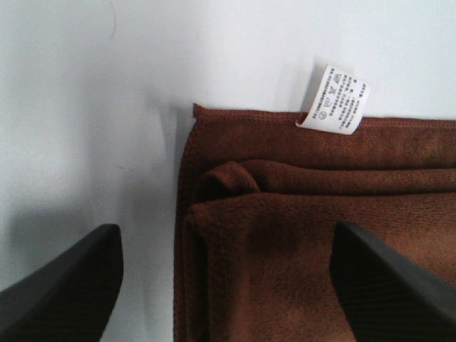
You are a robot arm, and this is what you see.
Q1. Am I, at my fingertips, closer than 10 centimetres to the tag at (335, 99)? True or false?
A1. true

